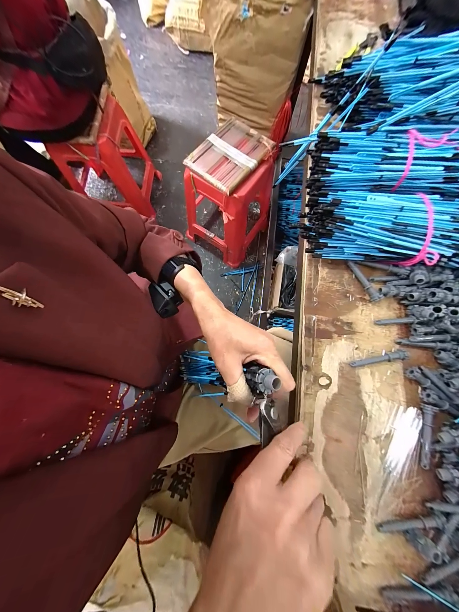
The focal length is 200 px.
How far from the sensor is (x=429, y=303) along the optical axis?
0.380 meters

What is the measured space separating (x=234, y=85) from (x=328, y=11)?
18.26 inches

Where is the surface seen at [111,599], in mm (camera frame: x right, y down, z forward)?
(-205, 505, 360)

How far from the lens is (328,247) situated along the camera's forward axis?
38.6cm

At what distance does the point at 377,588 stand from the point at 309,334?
373 millimetres

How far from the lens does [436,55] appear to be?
365 mm

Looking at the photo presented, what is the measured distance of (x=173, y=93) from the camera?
1643 millimetres

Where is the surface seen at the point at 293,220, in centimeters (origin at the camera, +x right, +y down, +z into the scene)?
(38.3, -51.4, 122.1)

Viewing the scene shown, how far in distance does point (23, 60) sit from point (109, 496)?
3.679 feet

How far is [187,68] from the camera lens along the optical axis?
1.754 m

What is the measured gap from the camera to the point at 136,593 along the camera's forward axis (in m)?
0.366

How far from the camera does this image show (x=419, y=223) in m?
0.345

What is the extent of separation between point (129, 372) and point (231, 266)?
1.092 meters

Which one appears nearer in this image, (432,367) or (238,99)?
(432,367)

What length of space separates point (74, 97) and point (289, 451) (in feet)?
3.732

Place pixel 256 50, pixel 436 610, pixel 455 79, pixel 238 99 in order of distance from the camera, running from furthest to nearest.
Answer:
pixel 238 99 → pixel 256 50 → pixel 455 79 → pixel 436 610

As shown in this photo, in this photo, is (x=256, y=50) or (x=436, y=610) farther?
(x=256, y=50)

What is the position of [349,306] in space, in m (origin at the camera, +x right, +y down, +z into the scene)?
(0.229, 0.000, 0.395)

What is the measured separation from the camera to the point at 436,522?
1.055 ft

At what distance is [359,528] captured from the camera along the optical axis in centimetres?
32.8

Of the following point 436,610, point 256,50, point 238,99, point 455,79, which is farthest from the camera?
point 238,99

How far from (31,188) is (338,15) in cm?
102.3

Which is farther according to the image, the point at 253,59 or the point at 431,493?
the point at 253,59
